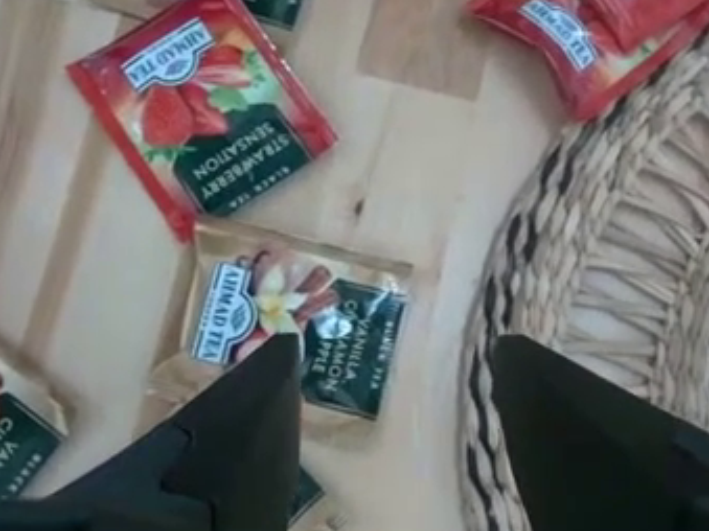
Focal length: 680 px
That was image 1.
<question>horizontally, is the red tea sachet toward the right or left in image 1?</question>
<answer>Left.</answer>
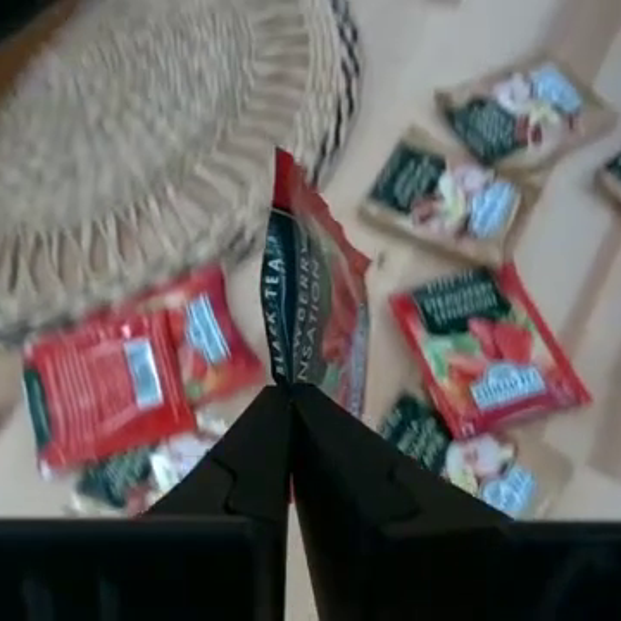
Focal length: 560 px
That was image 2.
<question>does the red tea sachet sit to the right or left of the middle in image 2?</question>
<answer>Right.</answer>
